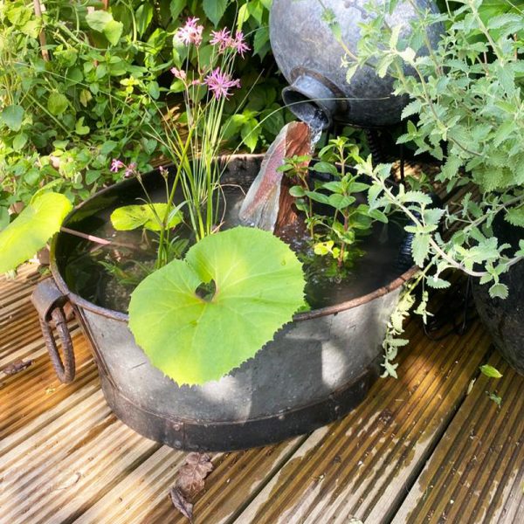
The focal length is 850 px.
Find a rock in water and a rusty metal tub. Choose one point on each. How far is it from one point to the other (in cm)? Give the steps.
Rock in water: at (271, 180), depth ≈ 152.5 cm
Rusty metal tub: at (251, 389), depth ≈ 129.7 cm
Difference in the image plane ≈ 34.3 cm
Depth difference = 152.5 − 129.7 = 22.8 cm
Distance = √(difference in the image plane² + depth difference²) = √(34.3² + 22.8²) = 41.2 cm
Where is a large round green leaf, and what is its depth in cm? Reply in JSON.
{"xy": [222, 311], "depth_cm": 115.7}
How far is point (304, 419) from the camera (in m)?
1.369
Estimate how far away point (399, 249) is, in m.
1.503
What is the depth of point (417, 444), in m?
1.375
